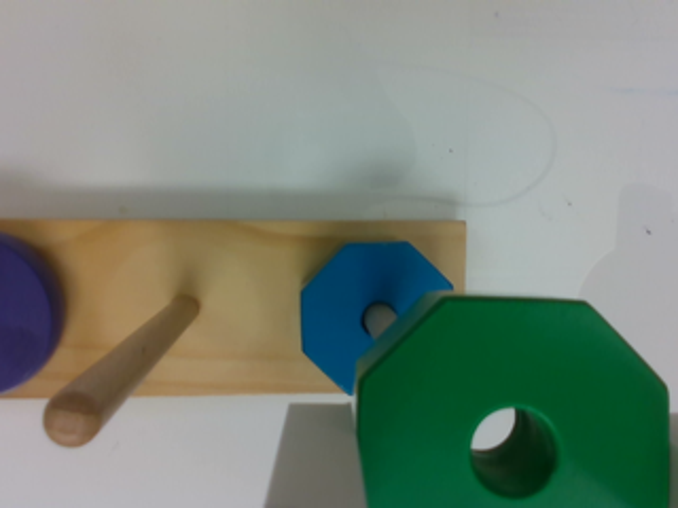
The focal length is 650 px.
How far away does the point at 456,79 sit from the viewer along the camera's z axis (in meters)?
0.330

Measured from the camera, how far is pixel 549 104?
335 mm

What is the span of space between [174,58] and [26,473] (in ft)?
0.734

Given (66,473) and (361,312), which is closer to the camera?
(361,312)

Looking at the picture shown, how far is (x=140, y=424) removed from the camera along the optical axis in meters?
0.337

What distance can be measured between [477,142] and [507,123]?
18mm

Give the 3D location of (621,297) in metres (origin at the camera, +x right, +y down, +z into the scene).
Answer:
(0.149, 0.023, 0.347)

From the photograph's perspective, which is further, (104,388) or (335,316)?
(335,316)

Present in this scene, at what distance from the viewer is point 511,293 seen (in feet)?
1.127

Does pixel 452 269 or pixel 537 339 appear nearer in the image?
pixel 537 339

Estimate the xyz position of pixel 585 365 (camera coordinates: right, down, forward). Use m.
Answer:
(0.041, 0.019, 0.109)

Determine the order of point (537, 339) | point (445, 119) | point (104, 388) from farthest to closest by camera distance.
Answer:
point (445, 119)
point (104, 388)
point (537, 339)

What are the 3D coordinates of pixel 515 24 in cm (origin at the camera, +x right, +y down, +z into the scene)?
(8.8, -11.5, 33.0)

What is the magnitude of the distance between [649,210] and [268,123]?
0.667 feet

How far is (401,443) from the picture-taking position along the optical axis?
10.8 centimetres

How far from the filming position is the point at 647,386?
10.9 centimetres

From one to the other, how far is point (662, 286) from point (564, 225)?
0.063 m

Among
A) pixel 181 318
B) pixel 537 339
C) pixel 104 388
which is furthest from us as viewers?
pixel 181 318

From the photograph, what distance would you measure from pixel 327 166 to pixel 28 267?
0.480 feet

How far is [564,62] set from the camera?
1.093ft

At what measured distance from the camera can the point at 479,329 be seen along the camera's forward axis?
10.8cm

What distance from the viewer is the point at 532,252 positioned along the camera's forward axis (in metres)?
0.342

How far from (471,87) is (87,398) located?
24.8 cm
